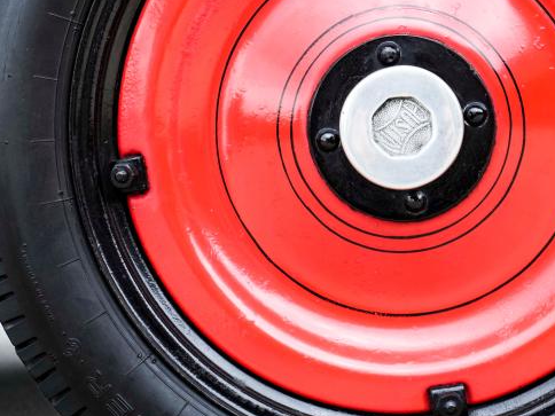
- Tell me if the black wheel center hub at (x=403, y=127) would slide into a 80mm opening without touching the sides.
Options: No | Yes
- No
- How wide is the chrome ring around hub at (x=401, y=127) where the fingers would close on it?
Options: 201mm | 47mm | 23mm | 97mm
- 97mm
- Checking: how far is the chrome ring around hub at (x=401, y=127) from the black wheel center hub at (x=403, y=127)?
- 1mm
